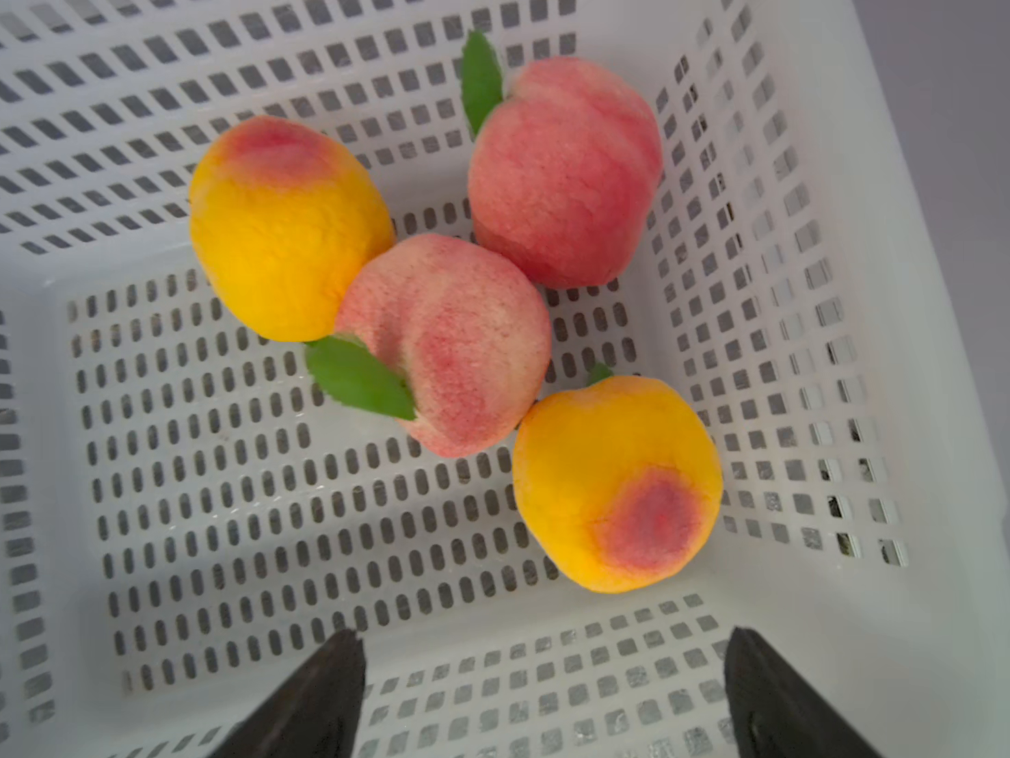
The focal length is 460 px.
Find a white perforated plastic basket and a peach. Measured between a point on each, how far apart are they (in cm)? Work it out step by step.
White perforated plastic basket: pixel (147, 517), depth ~ 20.9 cm
Peach: pixel (443, 309), depth ~ 14.1 cm
Difference across the image ~ 16.7 cm
Depth difference = 20.9 - 14.1 = 6.8 cm
Total distance = sqrt(difference across the image**2 + depth difference**2) = sqrt(16.7**2 + 6.8**2) = 18.0 cm
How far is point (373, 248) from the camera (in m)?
0.167
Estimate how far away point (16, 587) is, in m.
0.186
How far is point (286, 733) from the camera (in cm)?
6.9
